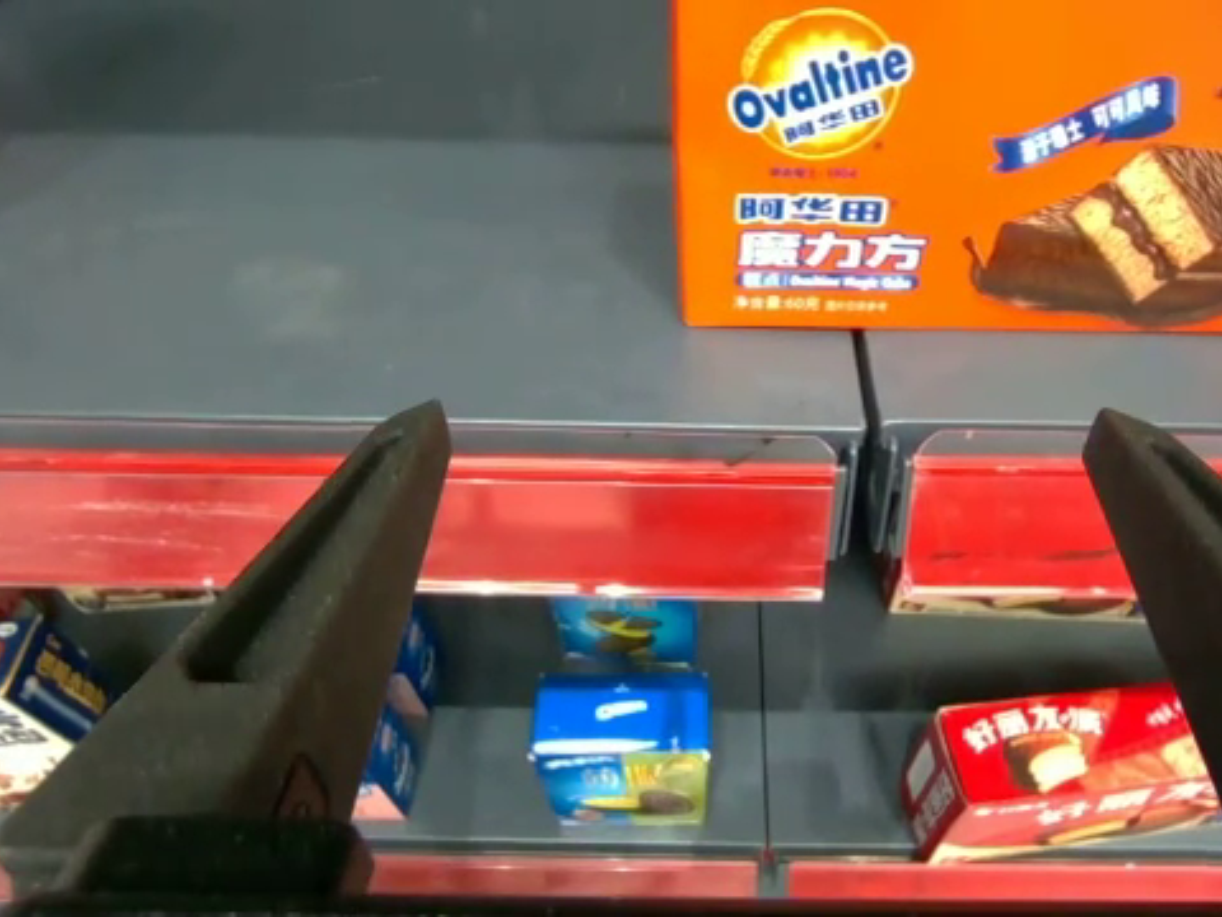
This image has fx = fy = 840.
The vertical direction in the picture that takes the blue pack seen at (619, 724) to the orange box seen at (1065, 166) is up.
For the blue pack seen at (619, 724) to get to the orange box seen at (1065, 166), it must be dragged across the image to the right.
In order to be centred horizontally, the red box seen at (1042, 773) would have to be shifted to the left.
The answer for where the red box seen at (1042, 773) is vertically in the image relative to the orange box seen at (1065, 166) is down.
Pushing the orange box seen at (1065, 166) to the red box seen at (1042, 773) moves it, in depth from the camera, farther
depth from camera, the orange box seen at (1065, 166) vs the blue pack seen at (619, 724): closer
